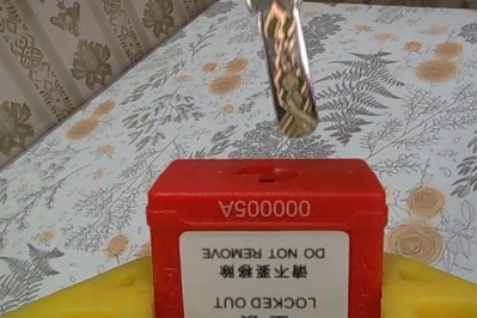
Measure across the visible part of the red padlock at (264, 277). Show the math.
True size ≈ 3.7 cm
Opposite edges: (154, 277), (380, 277)
Apparent size = 380 - 154 = 226 px
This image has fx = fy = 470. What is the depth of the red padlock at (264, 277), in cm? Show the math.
Depth = focal length × true size / apparent size = 470 × 3.7 / 226 = 7.7 cm
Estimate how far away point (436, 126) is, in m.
0.415
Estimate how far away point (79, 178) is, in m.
0.487
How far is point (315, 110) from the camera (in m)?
0.079
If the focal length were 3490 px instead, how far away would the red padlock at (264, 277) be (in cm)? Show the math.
Depth = focal length × true size / apparent size = 3490 × 3.7 / 226 = 57.1 cm
